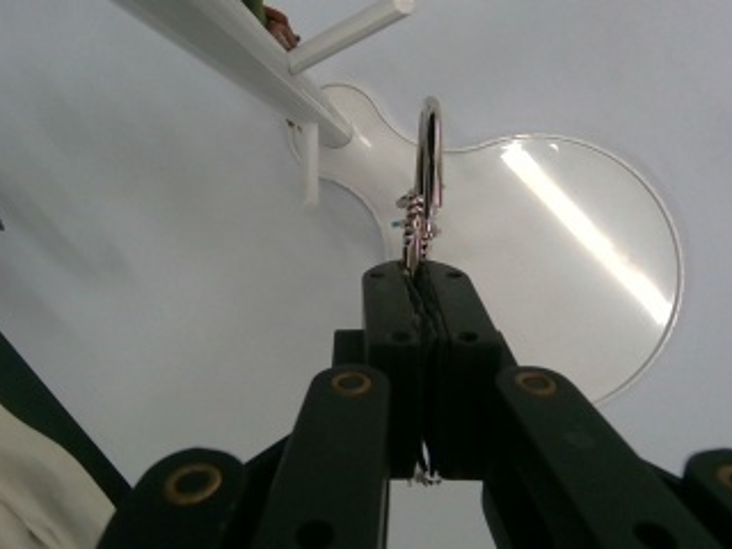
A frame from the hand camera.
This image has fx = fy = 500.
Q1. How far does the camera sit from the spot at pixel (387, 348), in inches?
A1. 3.2 inches, roughly.

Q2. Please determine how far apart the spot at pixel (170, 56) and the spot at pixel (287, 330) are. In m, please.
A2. The distance is about 0.192 meters.

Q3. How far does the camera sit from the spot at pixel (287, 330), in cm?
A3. 32.9 centimeters or so.

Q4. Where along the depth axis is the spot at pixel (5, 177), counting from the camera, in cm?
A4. I'd say 34.7 centimeters.

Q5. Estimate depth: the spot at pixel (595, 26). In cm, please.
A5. 27.8 centimeters, roughly.

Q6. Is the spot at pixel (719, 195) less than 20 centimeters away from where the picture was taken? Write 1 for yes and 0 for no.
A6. 0

